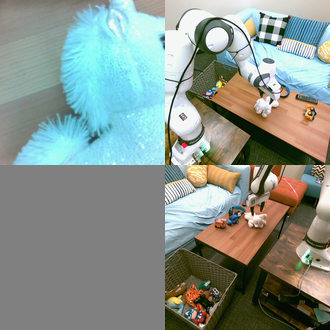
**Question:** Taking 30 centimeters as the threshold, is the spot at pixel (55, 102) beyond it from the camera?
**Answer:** No

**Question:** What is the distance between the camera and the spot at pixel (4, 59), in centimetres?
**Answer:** Roughly 23.9 centimeters from the viewpoint.

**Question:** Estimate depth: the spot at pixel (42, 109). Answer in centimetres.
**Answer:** The spot at pixel (42, 109) sits about 23.8 centimeters away.

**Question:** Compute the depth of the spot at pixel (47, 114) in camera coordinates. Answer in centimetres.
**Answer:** I'd say 23.8 centimeters.

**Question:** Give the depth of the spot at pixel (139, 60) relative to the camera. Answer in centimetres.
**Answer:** Around 19.3 centimeters.

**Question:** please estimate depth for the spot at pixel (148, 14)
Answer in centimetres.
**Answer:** That's 24.7 centimeters.

